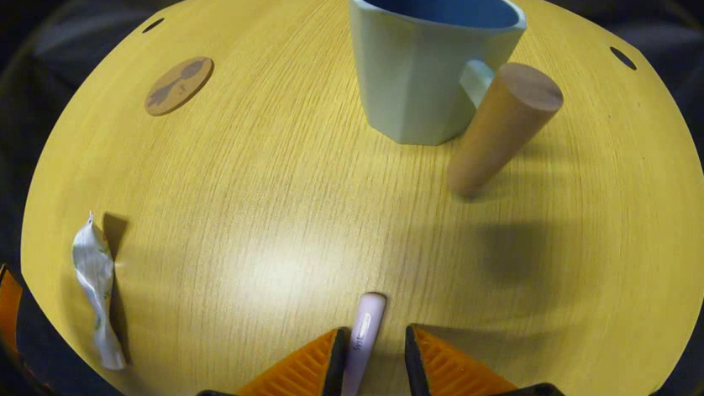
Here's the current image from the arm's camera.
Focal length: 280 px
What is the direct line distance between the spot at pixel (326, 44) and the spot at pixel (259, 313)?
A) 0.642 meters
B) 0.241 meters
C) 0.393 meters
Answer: B
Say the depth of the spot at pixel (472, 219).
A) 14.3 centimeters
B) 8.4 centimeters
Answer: A
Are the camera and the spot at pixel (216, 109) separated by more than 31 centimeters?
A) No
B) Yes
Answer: A
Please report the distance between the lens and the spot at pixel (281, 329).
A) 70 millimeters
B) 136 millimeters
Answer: B
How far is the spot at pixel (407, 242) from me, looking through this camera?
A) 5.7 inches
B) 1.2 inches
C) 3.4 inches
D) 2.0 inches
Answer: A
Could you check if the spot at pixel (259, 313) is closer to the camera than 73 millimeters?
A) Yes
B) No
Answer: B
